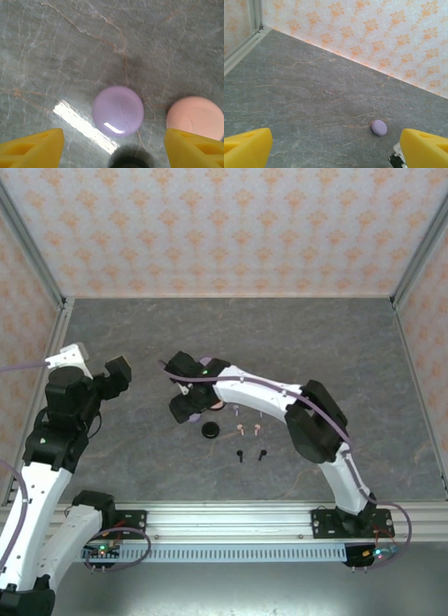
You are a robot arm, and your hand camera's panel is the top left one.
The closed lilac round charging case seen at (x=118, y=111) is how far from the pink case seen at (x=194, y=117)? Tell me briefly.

Around 66 mm.

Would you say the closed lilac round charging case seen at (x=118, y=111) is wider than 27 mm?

yes

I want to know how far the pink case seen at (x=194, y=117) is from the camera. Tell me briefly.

The camera is 117 mm from the pink case seen at (x=194, y=117).

